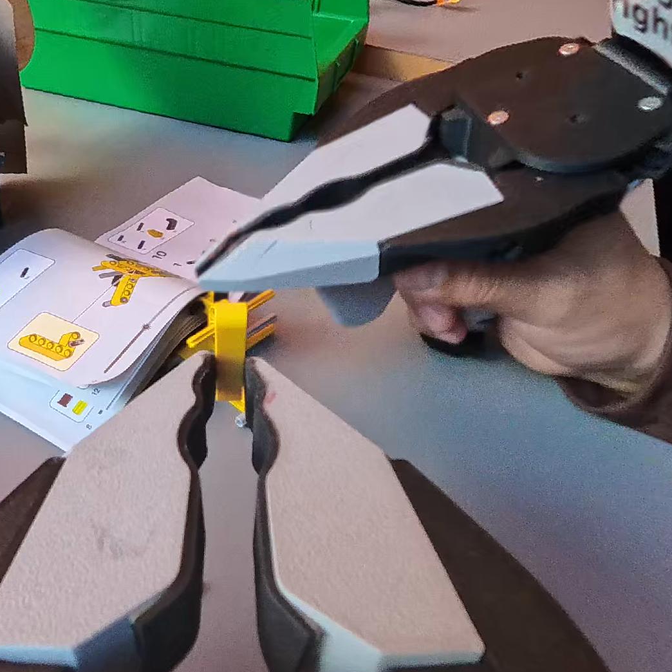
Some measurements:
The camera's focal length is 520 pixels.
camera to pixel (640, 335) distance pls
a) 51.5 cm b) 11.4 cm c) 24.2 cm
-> c) 24.2 cm
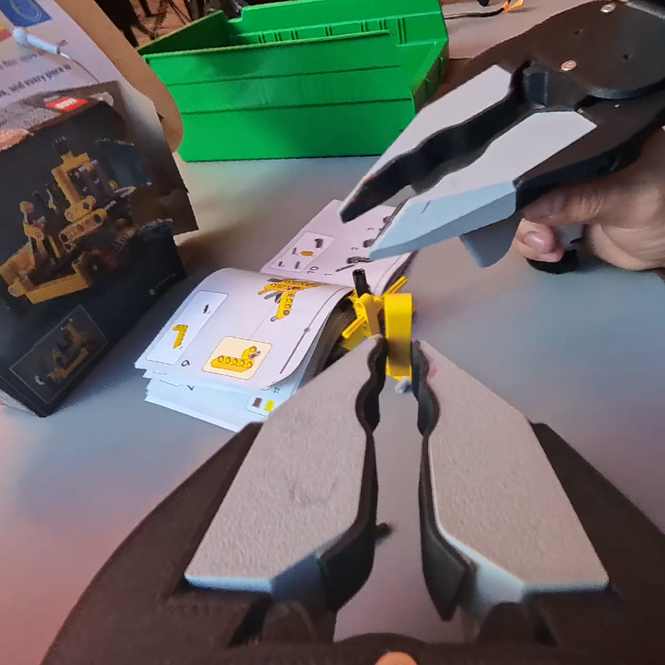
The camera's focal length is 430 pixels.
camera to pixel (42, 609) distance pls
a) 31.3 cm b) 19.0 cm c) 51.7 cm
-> b) 19.0 cm
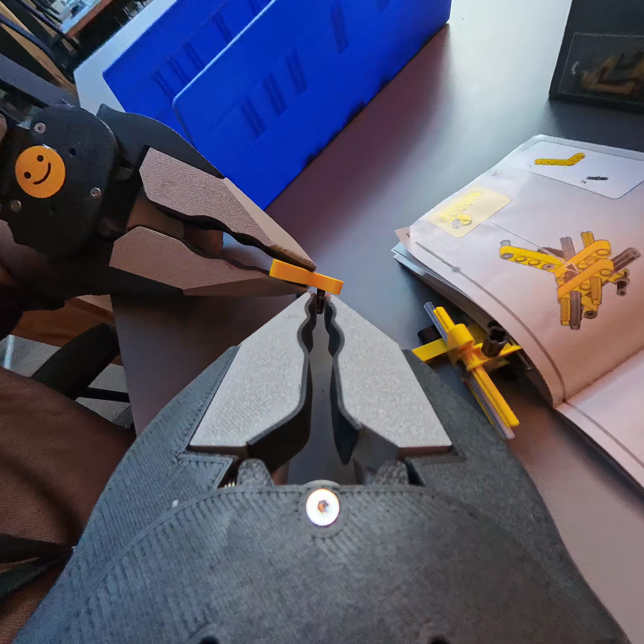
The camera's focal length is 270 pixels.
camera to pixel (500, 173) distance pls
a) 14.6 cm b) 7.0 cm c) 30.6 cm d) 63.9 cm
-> a) 14.6 cm
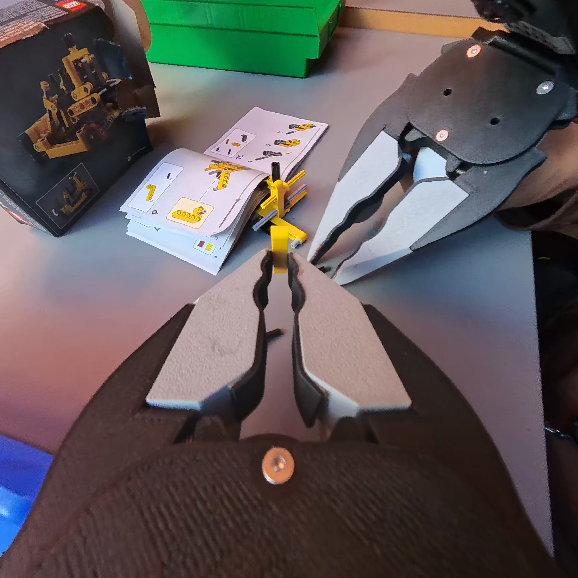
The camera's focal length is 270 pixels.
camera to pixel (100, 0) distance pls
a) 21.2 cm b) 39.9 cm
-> a) 21.2 cm
